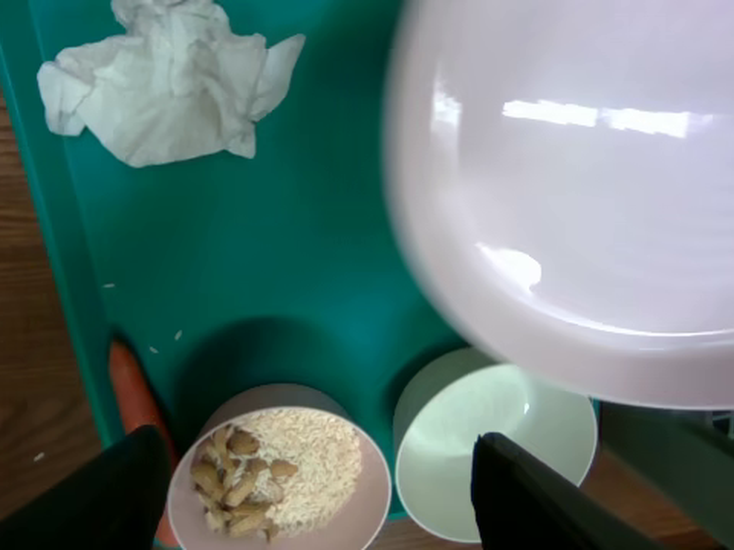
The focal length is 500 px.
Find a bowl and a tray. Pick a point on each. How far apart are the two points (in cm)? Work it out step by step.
Bowl: at (468, 397), depth ≈ 30.0 cm
Tray: at (224, 252), depth ≈ 26.8 cm
Offset in the image plane ≈ 16.6 cm
Depth offset = 30.0 − 26.8 = 3.2 cm
Total distance = √(offset in the image plane² + depth offset²) = √(16.6² + 3.2²) = 16.9 cm
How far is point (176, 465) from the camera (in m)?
0.29
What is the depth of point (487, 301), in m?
0.15
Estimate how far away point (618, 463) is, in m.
0.35
